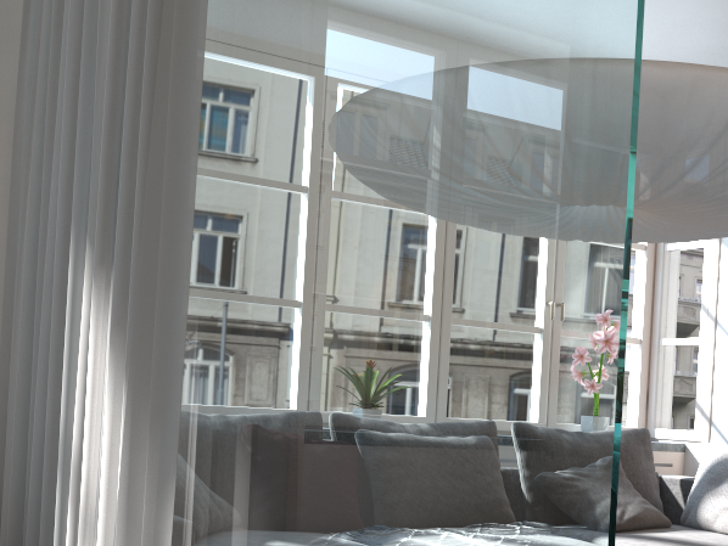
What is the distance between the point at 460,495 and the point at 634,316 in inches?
1287

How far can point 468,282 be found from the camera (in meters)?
1.26

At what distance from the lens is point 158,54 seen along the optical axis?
2.14m

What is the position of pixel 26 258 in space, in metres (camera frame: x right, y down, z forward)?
(-0.91, -0.03, 3.05)

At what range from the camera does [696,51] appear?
17.9 feet

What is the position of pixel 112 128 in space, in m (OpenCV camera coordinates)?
(-0.52, -0.30, 2.38)

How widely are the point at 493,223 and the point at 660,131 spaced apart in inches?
46.4

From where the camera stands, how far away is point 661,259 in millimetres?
5986

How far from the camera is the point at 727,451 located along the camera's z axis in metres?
4.78

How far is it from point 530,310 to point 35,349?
2.11 metres

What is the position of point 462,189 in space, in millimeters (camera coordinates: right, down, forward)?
(117, -99, 1300)

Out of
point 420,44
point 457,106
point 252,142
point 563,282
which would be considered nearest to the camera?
point 563,282

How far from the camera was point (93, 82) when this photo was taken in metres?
2.60

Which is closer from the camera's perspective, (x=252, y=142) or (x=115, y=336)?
(x=252, y=142)

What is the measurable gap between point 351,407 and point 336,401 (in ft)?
0.16

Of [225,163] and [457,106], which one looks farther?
[225,163]

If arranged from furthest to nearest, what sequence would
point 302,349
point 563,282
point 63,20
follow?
1. point 63,20
2. point 302,349
3. point 563,282

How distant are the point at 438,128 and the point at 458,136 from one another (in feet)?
0.17

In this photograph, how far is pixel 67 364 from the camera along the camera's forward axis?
2504mm

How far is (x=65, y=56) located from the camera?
288cm

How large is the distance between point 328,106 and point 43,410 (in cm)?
143

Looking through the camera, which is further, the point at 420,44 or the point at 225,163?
the point at 225,163

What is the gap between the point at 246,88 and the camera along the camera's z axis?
2003 millimetres
